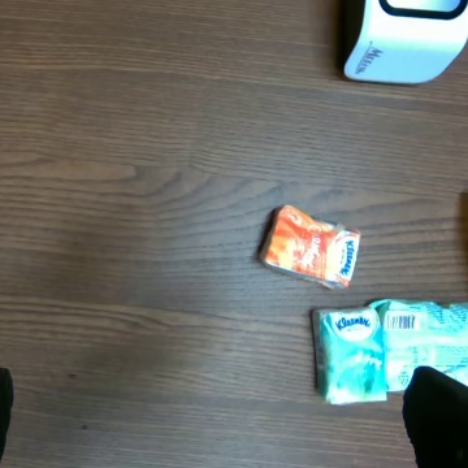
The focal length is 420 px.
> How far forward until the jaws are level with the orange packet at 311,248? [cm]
approx. 23.6 cm
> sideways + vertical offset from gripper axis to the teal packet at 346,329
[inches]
right: 4.6 in, down: 5.9 in
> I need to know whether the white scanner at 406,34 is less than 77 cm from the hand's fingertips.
yes
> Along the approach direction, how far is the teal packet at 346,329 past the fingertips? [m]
approx. 0.206 m
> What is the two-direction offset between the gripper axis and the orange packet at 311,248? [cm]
right: 8.7 cm, down: 9.0 cm
